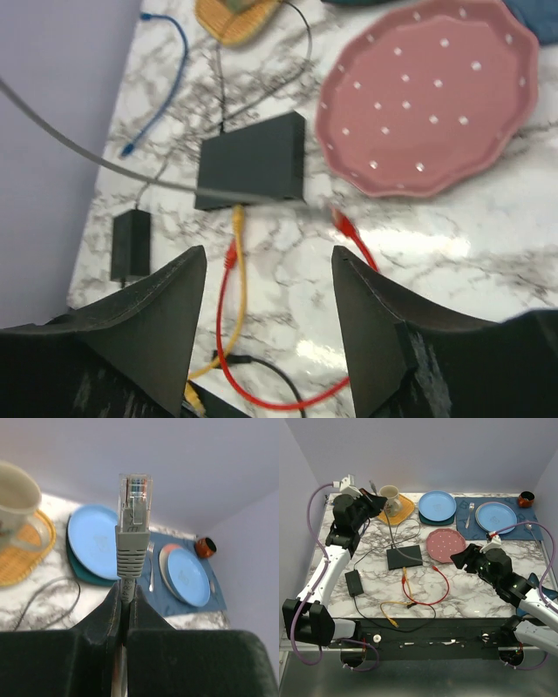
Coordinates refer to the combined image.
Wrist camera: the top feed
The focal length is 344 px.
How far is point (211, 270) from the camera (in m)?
0.448
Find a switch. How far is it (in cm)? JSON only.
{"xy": [253, 161], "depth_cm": 40.8}
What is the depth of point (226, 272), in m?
0.422
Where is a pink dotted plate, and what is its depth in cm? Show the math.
Location: (427, 105)
Edges: (319, 98), (536, 98)
Size in the image = 536 - 319 = 217 px
Real size ~ 19.3 cm
Depth = focal length * real size / size in the image = 344 * 19.3 / 217 = 30.6 cm
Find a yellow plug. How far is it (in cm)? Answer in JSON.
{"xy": [237, 218], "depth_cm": 41.7}
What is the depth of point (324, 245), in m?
0.357
